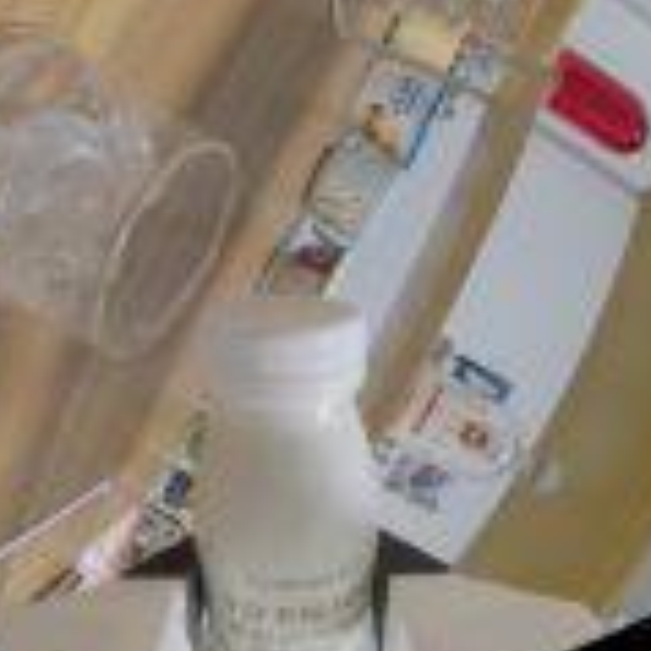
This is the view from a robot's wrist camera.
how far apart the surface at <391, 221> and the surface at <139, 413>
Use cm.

174.6 centimeters

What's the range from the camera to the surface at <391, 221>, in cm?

201.0 centimeters

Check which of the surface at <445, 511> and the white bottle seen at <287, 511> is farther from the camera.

The surface at <445, 511>

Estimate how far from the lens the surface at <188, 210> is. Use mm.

143 millimeters

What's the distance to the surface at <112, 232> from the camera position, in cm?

9.7 centimeters

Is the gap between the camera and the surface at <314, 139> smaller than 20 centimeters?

No

